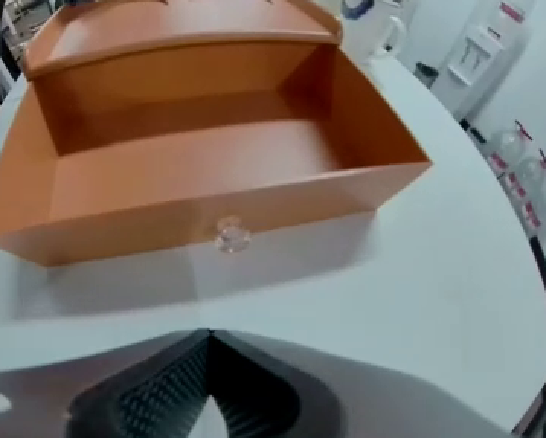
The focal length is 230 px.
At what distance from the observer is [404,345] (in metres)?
0.152

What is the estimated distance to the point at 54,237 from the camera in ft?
0.282

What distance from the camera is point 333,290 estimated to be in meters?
0.158

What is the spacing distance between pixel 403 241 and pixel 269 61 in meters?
0.186

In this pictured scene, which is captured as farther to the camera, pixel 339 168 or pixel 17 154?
pixel 339 168

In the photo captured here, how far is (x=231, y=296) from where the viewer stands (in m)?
0.140

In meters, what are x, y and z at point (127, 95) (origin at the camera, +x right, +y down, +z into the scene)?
(-0.119, -0.108, 0.156)

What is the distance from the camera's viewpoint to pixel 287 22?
0.551 ft

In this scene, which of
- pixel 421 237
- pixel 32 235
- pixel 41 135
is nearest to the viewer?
pixel 32 235

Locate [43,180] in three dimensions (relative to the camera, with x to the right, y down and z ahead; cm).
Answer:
(-16.6, -3.0, 11.6)

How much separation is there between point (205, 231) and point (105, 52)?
14.3cm

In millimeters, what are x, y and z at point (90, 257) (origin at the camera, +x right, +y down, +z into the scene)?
(-117, 26, 119)

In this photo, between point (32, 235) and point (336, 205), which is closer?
point (32, 235)

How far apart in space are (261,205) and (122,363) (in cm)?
9.7

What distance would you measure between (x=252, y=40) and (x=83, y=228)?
17.2 centimetres

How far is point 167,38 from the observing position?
12.3 centimetres

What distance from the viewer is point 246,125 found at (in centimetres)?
18.4

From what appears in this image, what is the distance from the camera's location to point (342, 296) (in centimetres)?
15.7

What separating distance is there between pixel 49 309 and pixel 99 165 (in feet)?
0.374

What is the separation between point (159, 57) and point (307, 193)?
0.491 feet

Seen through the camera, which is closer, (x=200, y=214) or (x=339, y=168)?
(x=200, y=214)

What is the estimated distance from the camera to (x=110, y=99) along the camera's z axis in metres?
0.152

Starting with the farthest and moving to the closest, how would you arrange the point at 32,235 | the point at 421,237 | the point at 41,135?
the point at 421,237 → the point at 41,135 → the point at 32,235
